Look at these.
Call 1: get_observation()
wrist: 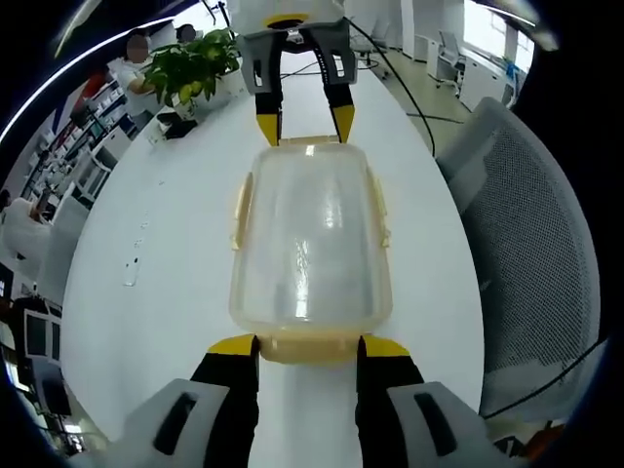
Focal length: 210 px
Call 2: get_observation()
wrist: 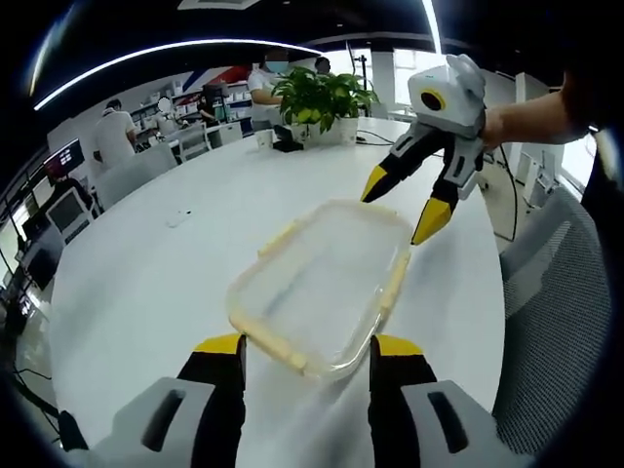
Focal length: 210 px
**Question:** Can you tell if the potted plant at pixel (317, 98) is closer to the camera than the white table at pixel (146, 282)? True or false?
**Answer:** False

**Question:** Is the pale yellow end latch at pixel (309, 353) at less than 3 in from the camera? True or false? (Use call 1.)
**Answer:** False

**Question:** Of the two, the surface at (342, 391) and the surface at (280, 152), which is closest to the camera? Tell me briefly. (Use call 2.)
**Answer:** The closer one is the surface at (342, 391).

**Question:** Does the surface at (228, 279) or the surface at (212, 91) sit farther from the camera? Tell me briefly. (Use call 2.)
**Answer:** The farther one is the surface at (212, 91).

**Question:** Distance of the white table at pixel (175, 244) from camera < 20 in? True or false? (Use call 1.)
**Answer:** True

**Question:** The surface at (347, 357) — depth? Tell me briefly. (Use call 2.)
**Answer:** About 5.7 in.

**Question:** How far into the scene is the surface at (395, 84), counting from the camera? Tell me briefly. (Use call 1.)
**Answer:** 83.8 in.

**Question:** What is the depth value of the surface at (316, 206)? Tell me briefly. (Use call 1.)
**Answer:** Around 6.1 in.

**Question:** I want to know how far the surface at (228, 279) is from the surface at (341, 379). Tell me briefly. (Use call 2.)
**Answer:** ~7.0 in

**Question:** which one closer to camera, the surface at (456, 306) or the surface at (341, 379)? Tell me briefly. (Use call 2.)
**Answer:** The surface at (341, 379), it seems.

